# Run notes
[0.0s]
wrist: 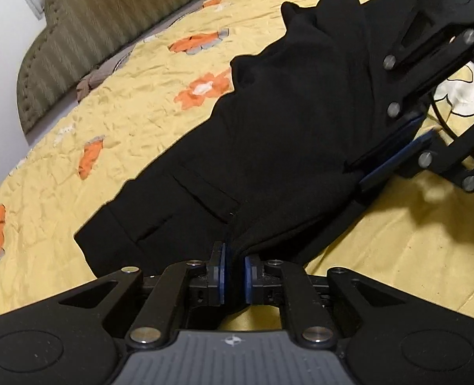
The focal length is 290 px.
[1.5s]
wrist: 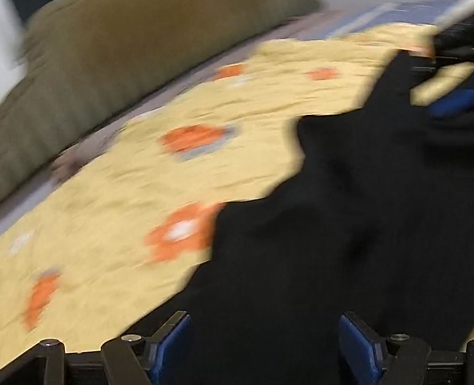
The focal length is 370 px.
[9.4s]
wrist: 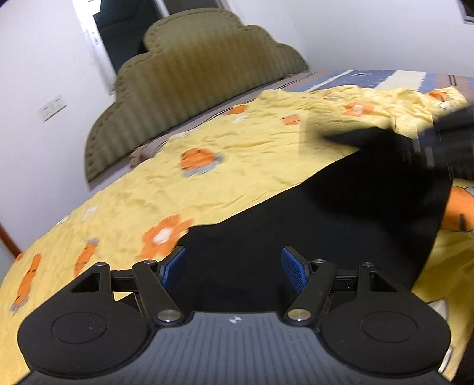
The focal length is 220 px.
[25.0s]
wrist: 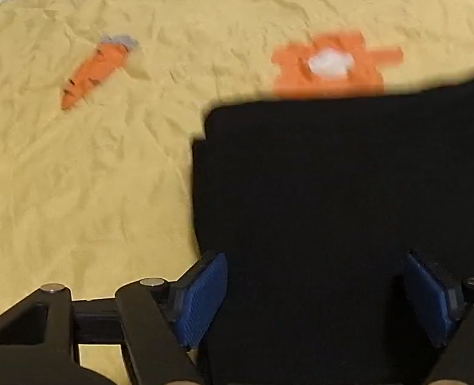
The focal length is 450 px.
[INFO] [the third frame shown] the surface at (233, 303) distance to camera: 18 cm
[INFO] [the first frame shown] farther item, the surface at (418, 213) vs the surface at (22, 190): the surface at (22, 190)
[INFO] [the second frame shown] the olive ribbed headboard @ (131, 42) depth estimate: 142 cm
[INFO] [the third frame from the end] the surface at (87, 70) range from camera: 132 cm
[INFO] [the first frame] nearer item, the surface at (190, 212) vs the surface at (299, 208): the surface at (299, 208)
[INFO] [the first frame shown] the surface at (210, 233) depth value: 19 cm
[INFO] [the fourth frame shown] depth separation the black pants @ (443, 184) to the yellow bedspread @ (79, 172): 9 cm
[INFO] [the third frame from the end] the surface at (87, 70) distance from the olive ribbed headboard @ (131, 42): 22 cm
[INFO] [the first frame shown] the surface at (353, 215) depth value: 16 cm
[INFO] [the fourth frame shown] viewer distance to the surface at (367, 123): 21 cm
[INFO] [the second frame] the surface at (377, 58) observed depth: 65 cm
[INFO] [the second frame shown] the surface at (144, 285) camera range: 33 cm
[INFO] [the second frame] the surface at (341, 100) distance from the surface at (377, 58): 22 cm
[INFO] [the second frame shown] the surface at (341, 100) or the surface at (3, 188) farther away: the surface at (3, 188)
